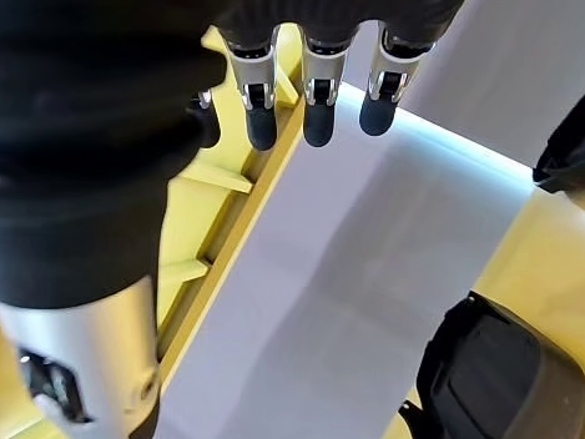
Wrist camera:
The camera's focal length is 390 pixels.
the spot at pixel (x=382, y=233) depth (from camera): 36.0 inches
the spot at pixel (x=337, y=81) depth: 6.3 inches
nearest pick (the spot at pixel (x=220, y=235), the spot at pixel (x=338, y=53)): the spot at pixel (x=338, y=53)
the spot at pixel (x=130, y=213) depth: 2.4 inches
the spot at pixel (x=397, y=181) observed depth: 35.9 inches
